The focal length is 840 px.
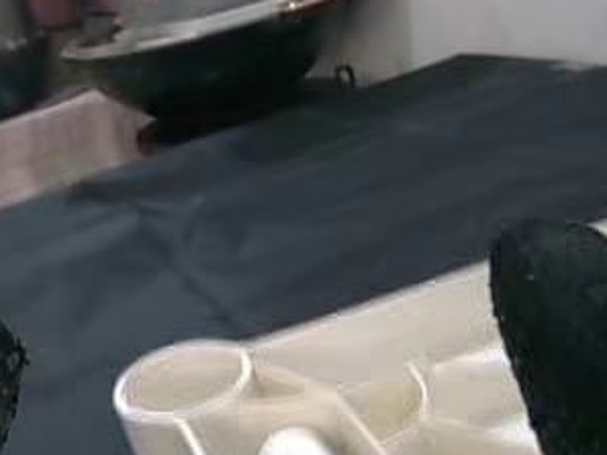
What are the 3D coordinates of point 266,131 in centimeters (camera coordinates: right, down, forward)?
(-3.4, -8.7, 75.4)

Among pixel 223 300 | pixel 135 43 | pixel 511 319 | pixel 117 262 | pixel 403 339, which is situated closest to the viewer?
pixel 511 319

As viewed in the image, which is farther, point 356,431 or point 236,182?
point 236,182

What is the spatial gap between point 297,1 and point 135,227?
16.01 inches

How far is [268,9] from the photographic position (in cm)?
88.5

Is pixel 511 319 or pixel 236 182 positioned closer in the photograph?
pixel 511 319

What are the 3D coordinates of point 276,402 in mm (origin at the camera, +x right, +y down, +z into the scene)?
(-10, 63, 299)

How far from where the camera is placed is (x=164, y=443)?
294mm

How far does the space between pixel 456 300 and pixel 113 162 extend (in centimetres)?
95.1

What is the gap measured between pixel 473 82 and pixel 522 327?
2.284ft

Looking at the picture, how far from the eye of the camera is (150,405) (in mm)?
317

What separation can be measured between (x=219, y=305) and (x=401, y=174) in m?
0.191

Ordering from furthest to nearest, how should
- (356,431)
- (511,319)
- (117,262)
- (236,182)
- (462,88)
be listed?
(462,88) > (236,182) > (117,262) > (356,431) > (511,319)

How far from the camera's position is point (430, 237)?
47.4cm

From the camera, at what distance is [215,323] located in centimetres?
42.8

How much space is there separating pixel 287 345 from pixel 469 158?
0.961ft

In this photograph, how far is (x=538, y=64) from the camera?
781 mm

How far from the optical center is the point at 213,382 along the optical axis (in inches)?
12.87

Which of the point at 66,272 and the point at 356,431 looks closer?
the point at 356,431

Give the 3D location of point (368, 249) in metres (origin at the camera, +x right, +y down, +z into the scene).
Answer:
(0.036, 0.012, 0.476)

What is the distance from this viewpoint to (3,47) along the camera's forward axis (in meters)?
1.170

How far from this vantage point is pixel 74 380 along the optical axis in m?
0.397

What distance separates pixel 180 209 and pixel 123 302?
148mm
